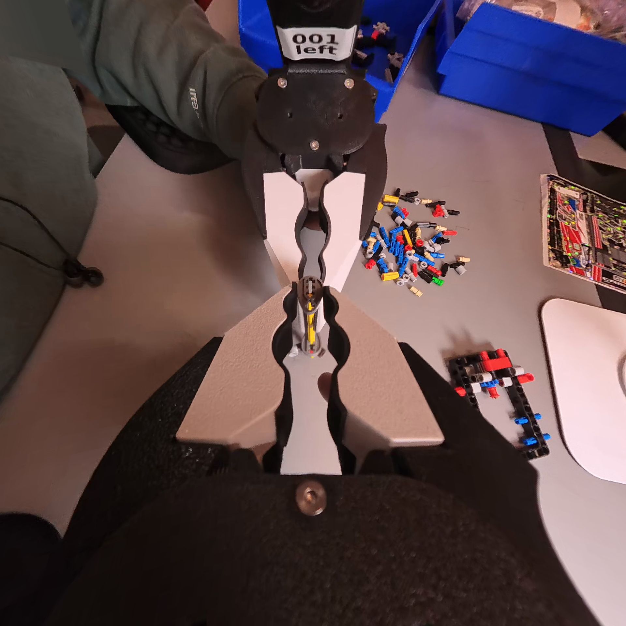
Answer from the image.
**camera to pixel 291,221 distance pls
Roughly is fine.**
6 inches.

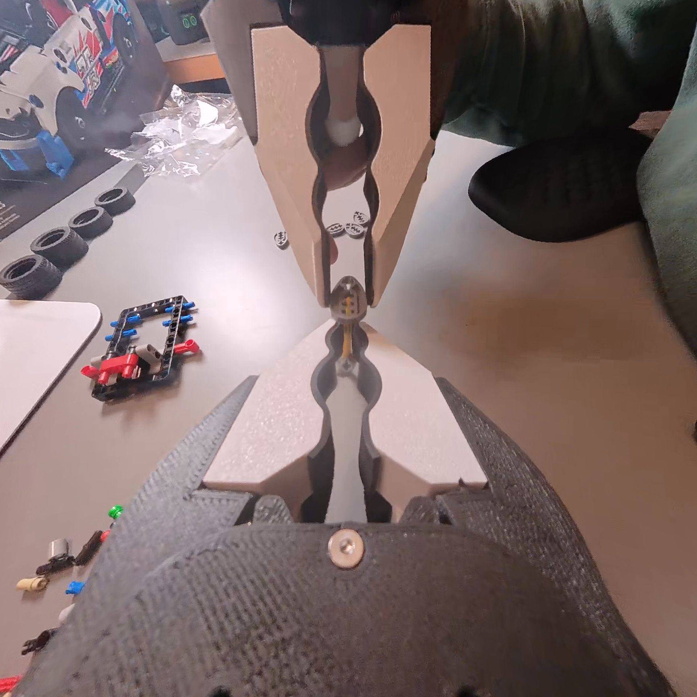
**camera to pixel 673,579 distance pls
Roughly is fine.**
5 inches.

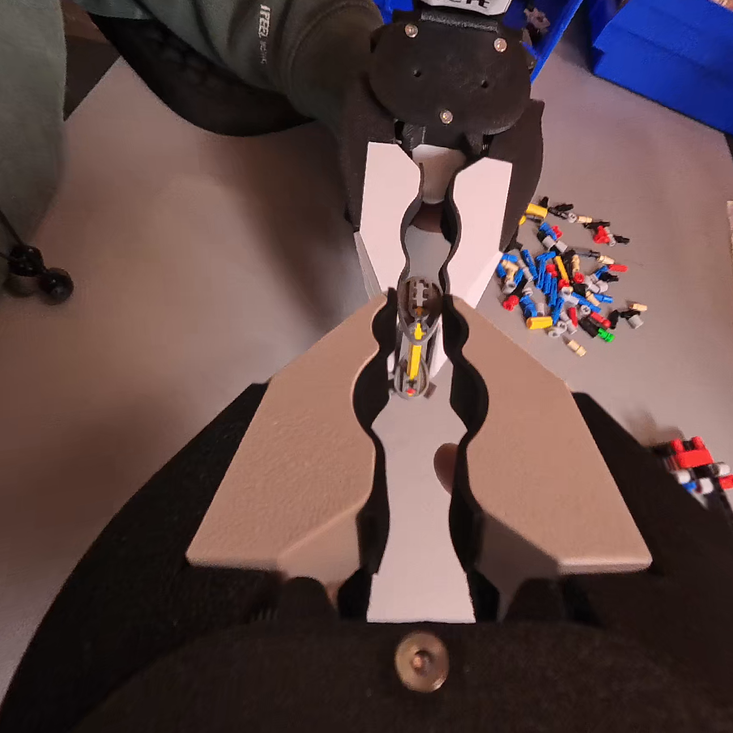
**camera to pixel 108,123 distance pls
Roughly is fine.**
12 inches.

